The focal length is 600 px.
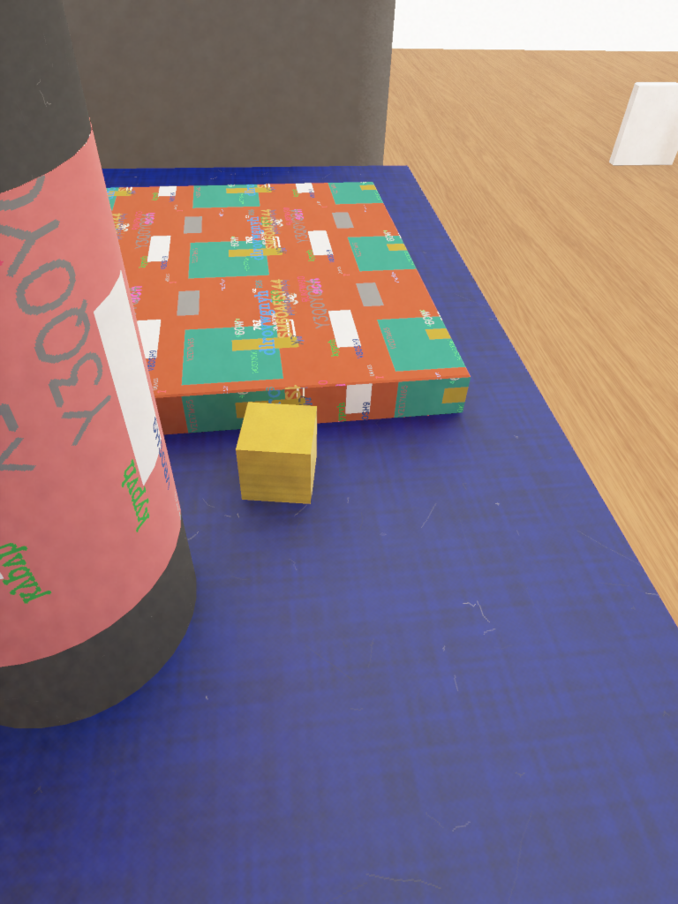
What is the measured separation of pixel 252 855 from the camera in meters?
0.16

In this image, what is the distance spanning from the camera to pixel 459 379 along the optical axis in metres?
0.28

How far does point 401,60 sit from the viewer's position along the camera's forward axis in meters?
3.80

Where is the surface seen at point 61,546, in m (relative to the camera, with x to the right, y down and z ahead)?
(-0.064, 0.022, 0.139)

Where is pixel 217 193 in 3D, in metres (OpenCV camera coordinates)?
(-0.087, -0.185, 0.432)

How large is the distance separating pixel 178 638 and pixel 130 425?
0.09 meters

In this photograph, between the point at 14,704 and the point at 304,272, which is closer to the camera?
the point at 14,704

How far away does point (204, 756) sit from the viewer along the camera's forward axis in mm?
181

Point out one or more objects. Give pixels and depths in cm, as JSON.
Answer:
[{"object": "box", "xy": [281, 305], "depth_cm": 32.4}]

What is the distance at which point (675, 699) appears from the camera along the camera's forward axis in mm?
198

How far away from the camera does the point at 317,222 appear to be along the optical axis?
1.320ft

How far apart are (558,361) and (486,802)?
143.1 cm

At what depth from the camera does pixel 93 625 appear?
0.16 m

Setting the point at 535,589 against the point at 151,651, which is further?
the point at 535,589

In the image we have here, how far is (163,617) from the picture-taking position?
7.46 inches

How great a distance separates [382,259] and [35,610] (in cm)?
28.7

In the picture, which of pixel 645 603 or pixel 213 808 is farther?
pixel 645 603

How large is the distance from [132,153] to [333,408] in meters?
0.54
